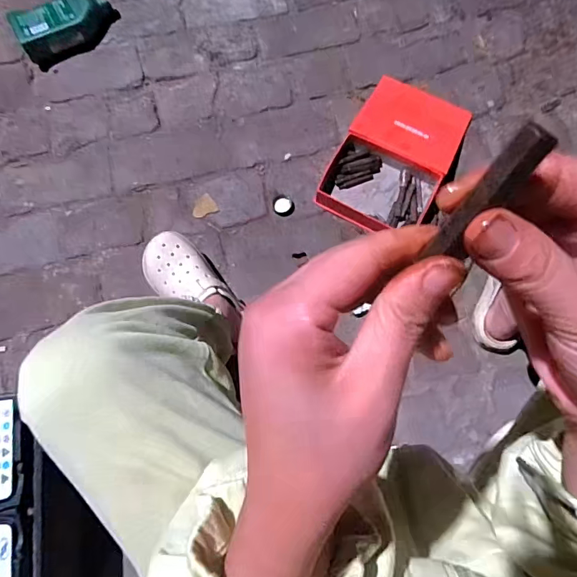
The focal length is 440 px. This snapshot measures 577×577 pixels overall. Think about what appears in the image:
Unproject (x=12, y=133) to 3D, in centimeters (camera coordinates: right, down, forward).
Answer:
(-61.1, -34.3, 97.1)

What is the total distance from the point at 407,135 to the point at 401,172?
76 millimetres

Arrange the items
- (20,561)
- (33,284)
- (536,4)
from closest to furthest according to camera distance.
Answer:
(20,561), (33,284), (536,4)

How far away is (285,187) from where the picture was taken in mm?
905

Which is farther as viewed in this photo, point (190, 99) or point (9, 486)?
point (190, 99)

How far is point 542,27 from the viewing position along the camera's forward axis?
1.002m

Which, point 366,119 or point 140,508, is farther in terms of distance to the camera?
point 366,119

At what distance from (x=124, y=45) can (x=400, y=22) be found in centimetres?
64.0

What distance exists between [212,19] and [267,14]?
0.131 meters

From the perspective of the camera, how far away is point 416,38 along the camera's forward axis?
3.275 ft

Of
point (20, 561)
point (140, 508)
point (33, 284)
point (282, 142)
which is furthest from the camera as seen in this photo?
point (282, 142)

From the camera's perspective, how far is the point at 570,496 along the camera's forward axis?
225 millimetres

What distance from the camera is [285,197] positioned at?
0.890 meters

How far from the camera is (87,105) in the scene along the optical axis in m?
0.974

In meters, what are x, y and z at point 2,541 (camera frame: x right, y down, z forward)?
(-0.368, 0.325, 0.570)

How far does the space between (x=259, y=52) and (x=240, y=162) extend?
28.6 cm

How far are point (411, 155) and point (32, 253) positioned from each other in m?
0.772

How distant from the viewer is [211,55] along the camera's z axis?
0.994m

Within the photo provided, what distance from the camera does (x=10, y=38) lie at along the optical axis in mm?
1048

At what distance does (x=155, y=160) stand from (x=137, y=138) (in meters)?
0.069

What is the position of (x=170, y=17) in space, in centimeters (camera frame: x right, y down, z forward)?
(-27.7, -63.7, 103.1)

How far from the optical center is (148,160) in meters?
0.926

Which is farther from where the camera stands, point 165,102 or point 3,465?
point 165,102
